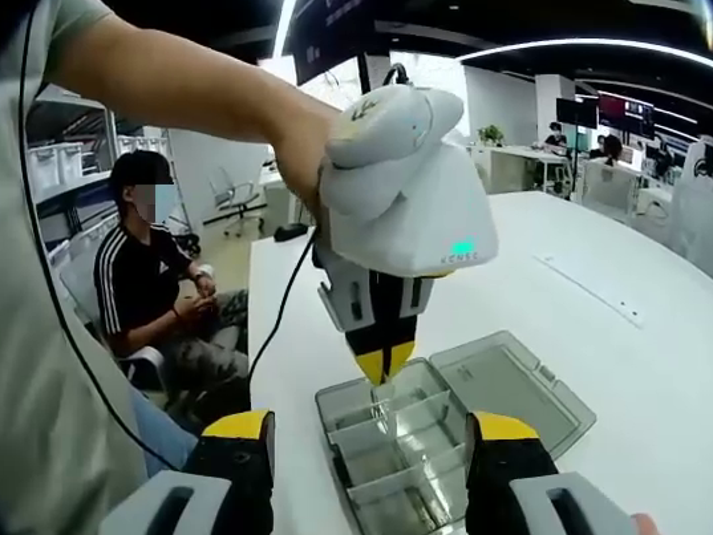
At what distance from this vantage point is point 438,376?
24.5 cm

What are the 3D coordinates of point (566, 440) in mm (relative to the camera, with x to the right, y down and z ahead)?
(195, 154, 166)

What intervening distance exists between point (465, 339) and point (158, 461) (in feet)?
1.366

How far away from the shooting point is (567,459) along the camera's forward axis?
0.532 feet

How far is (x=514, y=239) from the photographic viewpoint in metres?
0.613

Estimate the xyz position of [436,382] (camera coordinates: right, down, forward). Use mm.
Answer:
(78, 112, 250)

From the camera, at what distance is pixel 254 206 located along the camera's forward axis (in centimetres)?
386.9

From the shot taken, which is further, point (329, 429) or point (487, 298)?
point (487, 298)

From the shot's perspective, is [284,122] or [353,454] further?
[353,454]

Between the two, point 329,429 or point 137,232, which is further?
point 137,232

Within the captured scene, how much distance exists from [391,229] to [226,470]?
9.6 cm

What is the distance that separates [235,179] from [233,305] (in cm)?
331.8

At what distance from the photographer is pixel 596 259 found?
485mm

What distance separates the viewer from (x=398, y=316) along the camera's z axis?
0.628 feet

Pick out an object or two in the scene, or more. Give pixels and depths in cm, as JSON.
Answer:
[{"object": "box", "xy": [412, 458], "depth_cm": 21.0}]

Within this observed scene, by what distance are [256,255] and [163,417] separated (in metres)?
0.470

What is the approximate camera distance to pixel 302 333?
0.397m

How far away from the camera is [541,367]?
245 millimetres
